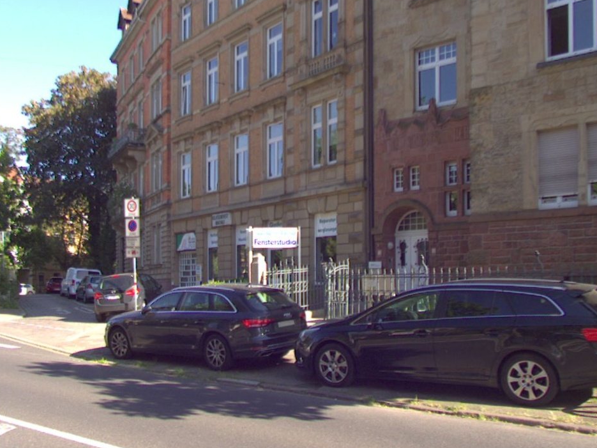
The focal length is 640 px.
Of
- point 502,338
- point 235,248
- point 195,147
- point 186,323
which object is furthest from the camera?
point 195,147

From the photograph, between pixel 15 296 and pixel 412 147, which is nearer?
pixel 412 147

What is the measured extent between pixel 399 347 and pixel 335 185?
13909mm

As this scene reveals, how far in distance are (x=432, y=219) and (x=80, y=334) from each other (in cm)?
1087

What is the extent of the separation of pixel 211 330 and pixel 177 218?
67.5ft

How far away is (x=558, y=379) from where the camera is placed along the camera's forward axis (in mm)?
7743

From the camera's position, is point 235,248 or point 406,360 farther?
point 235,248

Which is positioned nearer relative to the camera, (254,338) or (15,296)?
(254,338)

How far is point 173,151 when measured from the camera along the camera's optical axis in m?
31.7

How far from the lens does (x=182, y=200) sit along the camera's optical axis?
102ft

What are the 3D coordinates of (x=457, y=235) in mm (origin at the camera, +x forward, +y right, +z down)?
(19290, 4664, 350)

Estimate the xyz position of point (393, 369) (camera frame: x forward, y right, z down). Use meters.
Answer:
(8.79, 1.30, 1.95)

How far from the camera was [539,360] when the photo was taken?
7.85 meters

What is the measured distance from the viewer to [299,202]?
23905 millimetres

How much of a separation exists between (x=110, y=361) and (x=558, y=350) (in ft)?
26.8

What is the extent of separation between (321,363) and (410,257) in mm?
11975

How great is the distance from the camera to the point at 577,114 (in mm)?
15956

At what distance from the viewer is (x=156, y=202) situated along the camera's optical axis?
33.6 metres

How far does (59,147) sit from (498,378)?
48363 millimetres

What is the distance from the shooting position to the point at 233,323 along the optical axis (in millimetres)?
10676

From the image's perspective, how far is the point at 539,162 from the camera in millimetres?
16488

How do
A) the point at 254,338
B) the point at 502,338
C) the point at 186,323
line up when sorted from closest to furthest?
the point at 502,338 < the point at 254,338 < the point at 186,323

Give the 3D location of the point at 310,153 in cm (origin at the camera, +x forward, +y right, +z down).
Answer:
(2378, 41, -251)
